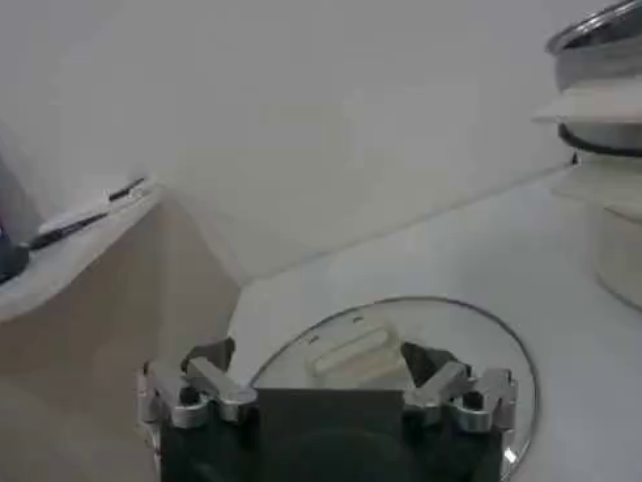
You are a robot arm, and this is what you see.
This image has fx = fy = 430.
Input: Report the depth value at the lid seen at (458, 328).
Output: 43.1 centimetres.
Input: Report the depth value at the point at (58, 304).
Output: 73.7 centimetres.
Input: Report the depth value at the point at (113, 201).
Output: 59.5 centimetres.
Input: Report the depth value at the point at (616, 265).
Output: 37.0 centimetres.
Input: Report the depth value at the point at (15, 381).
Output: 80.3 centimetres.
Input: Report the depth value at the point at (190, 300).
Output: 74.4 centimetres.
